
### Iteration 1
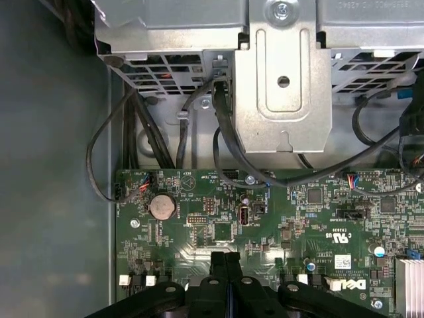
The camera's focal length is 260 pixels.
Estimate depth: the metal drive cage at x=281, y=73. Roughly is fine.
Close to 0.13 meters.
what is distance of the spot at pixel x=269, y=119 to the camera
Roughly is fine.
Depth: 0.13 meters.
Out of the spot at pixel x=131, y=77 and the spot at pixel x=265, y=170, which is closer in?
Going with the spot at pixel x=131, y=77.

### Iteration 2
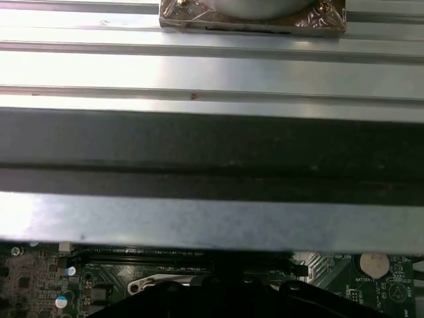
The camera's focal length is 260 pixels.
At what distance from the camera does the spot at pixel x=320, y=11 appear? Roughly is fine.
Estimated at 0.22 meters.

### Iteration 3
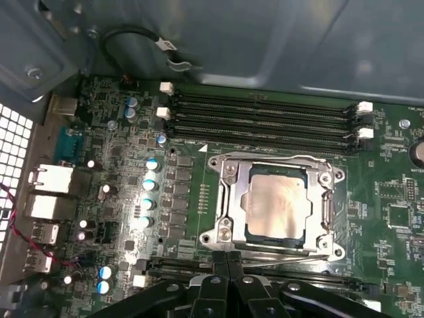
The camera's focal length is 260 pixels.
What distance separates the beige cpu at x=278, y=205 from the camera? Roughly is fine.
Estimated at 0.18 meters.
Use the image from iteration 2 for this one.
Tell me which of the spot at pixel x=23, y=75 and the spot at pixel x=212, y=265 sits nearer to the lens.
The spot at pixel x=212, y=265 is in front.
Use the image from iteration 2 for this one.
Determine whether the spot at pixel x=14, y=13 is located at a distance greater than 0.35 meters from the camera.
No
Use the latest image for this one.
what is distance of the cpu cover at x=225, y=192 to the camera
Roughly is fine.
I'd estimate 0.19 meters.
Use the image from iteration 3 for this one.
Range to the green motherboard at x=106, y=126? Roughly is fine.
Approximately 0.20 meters.
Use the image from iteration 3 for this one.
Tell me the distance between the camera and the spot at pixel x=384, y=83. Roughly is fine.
I'd say 0.19 meters.
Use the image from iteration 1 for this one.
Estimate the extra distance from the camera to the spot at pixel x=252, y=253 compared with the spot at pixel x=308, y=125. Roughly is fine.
Something like 0.08 meters.
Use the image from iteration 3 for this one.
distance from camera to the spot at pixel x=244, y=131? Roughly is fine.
Estimated at 0.20 meters.
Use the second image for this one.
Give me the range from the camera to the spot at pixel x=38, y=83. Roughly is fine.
0.22 meters from the camera.
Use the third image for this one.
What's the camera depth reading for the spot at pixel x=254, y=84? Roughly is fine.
0.21 meters.
